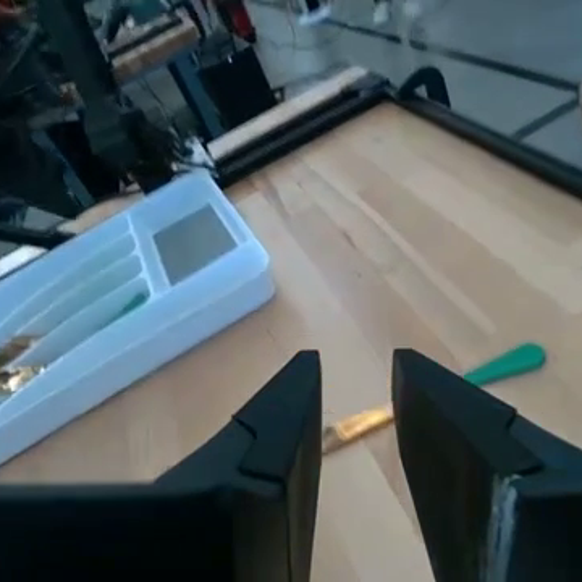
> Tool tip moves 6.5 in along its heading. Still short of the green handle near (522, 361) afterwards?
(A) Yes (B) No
A
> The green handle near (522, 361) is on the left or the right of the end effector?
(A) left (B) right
B
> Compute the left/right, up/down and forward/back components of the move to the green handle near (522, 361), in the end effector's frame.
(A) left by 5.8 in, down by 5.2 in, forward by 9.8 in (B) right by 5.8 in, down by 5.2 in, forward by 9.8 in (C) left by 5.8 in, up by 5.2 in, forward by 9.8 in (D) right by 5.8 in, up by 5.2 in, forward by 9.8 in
B
